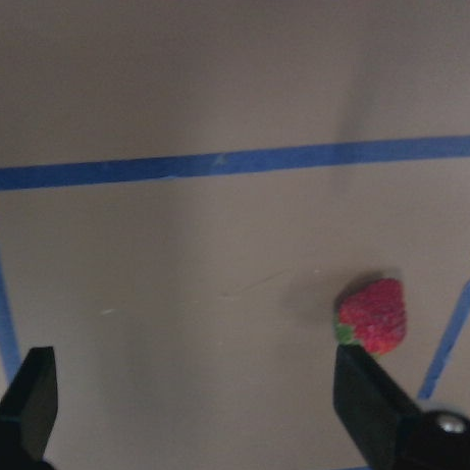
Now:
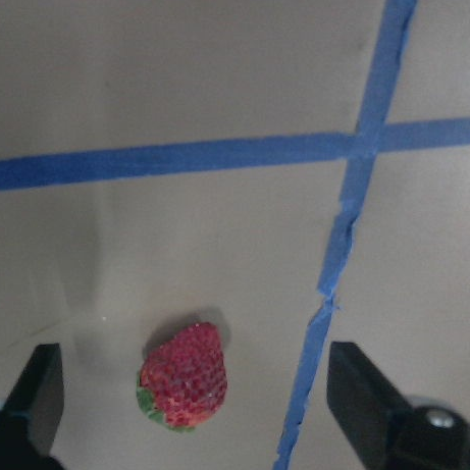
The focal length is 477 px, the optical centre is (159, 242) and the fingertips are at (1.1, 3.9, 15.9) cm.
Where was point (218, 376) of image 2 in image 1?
[404, 316]
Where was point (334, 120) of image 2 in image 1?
out of view
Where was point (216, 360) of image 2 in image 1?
[404, 304]
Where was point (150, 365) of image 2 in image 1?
[350, 306]
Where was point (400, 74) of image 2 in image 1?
out of view
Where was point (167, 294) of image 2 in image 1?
[365, 254]
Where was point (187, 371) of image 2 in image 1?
[384, 310]
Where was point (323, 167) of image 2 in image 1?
out of view
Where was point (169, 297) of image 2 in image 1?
[366, 257]
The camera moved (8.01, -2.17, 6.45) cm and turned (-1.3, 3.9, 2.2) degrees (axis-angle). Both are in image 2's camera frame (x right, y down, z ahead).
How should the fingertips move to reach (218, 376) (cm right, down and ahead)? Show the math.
In image 1: (404, 316)
Lens distortion: small
With the camera's turn undone = (404, 316) rotated by (1.3, -3.9, -2.2) degrees = (366, 294)
Shift in x = 366 − 218 = 148 px
Pixels from centre = 366 − 159 = 207 px
Depth = (focal length × move right − pixels from centre × move ahead) / shift = (477 × 8.01 − 207 × 6.45) / 148 = (3820.77 − 1335.15) / 148 = 2485.62 / 148 = 16.8 cm
Right of the camera = (x − centre x) × depth / focal length = (218 − 159) × 16.8 / 477 = 2.1 cm
Down from the camera = (y − centre y) × depth / focal length = (376 − 242) × 16.8 / 477 = 4.7 cm
Offset = (right, down, depth) − fingertips = (2.1, 4.7, 16.8) − (1.1, 3.9, 15.9) = (1.0, 0.8, 0.9) cm
Between the fingers? maybe
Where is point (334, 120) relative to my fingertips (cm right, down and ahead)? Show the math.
In image 1: out of view, so can't triangulate
Depth ≈ 14.4 cm
Right of the camera = (x − centre x) × depth / focal length = (334 − 159) × 14.4 / 477 = 5.3 cm
Down from the camera = (y − centre y) × depth / focal length = (120 − 242) × 14.4 / 477 = -3.7 cm
Offset = (right, down, depth) − fingertips = (5.3, -3.7, 14.4) − (1.1, 3.9, 15.9) = (4.2, -7.6, -1.5) cm
Between the fingers? no
